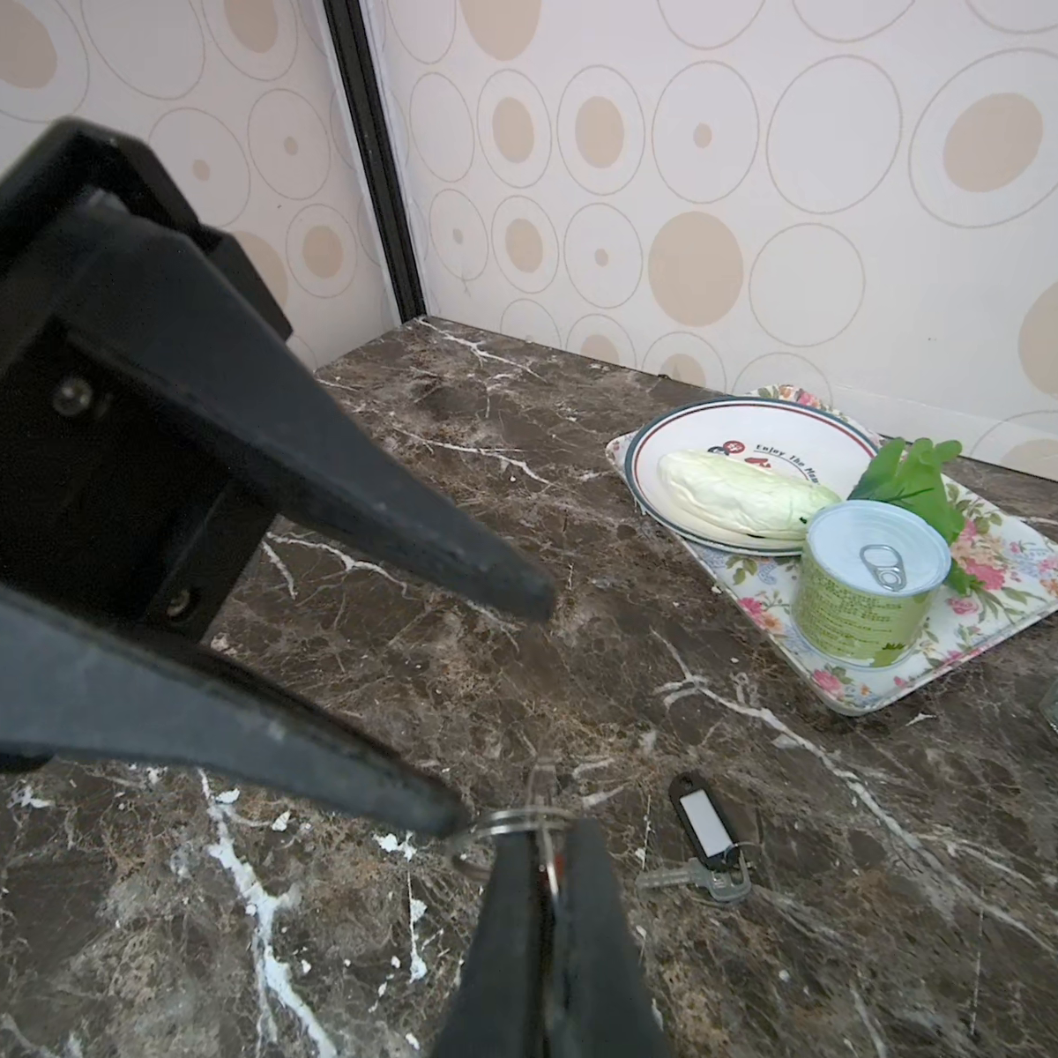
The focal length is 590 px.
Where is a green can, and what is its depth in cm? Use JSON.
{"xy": [873, 560], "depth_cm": 33.4}
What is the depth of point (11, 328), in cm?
8.3
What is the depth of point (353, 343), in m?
0.839
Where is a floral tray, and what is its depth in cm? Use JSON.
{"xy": [1031, 575], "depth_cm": 39.5}
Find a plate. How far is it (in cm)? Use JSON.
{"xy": [802, 443], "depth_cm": 50.5}
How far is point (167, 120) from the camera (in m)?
0.595
